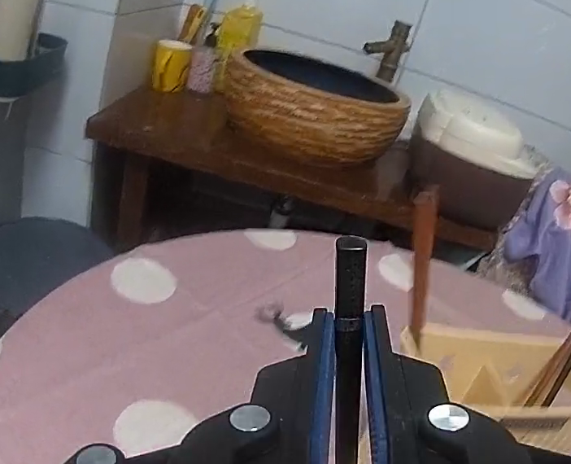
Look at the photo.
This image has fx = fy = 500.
### Which lies at a shorter distance from the camera: the point at (492, 41) or the point at (224, 305)?
point at (224, 305)

### Which lies at a shorter distance from the camera: the point at (438, 304) or the point at (383, 176)?
point at (438, 304)

### I'd like the distance from the camera to the point at (432, 45). I need it in centimeters. Number only.
116.1

### What's the distance to the point at (292, 59) from the camera position? I need it in centimeters. Number only.
111.8

### Tell me how far into the scene the point at (337, 35) sits, measured from the camera. I need it in centimeters. Number only.
117.2

### If you stretched a string from the point at (492, 41) straight to the point at (224, 305), how long would it be? I need it in centimeters. Number only.
102.8

